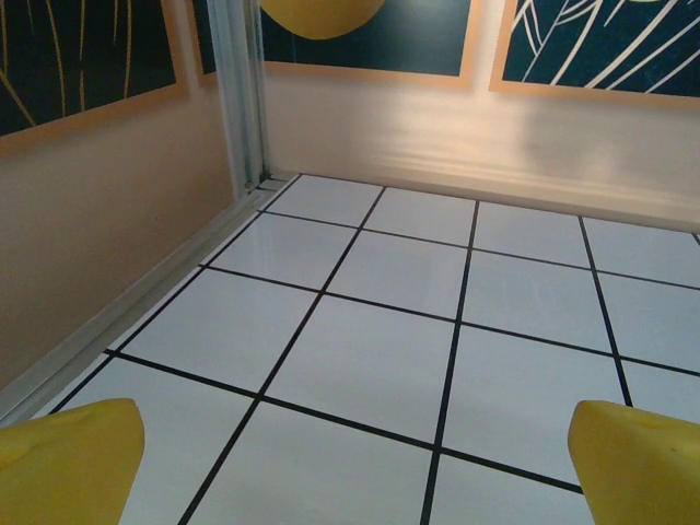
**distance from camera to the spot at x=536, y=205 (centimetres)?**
about 45.1 centimetres

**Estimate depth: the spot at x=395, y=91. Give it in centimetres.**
about 45.6 centimetres

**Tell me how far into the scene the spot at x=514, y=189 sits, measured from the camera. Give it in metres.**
about 0.466 metres

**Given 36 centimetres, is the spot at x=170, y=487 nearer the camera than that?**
yes

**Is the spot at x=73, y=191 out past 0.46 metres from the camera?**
no

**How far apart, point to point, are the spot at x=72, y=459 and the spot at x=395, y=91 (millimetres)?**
about 451 millimetres

